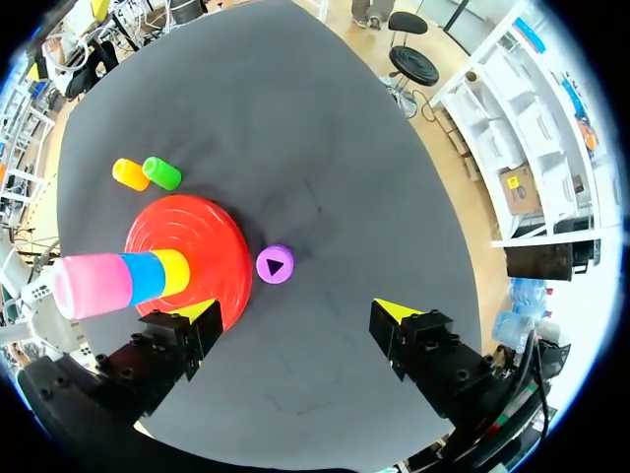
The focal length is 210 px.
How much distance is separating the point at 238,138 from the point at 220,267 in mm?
156

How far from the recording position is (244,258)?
20.8 cm

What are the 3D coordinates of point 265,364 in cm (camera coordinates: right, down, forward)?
(-4.6, 16.3, 21.2)

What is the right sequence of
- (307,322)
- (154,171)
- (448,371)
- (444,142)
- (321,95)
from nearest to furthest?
(448,371) < (154,171) < (307,322) < (321,95) < (444,142)

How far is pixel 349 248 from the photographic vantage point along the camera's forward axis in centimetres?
23.0

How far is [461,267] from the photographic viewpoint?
0.24 meters

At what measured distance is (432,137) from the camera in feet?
3.49

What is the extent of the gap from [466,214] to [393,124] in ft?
3.94

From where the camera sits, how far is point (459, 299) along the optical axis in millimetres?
233

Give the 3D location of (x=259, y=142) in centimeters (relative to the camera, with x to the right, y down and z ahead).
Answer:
(-5.3, -10.6, 23.4)

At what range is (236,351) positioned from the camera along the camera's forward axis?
8.32 inches

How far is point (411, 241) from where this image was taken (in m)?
0.23

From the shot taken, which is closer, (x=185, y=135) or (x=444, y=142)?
(x=185, y=135)

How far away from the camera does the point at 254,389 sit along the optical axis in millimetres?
207

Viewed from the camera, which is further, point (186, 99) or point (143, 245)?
point (186, 99)

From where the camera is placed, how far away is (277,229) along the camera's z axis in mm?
227

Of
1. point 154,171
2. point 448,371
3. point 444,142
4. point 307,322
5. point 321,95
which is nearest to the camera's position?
point 448,371

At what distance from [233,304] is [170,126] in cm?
25.7

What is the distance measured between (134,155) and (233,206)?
0.20m

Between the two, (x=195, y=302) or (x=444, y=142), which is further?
(x=444, y=142)

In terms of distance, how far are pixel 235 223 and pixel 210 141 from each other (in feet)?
0.38

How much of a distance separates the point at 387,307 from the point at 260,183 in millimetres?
189

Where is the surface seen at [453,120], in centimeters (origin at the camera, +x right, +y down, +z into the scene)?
(105.8, -76.9, 102.6)
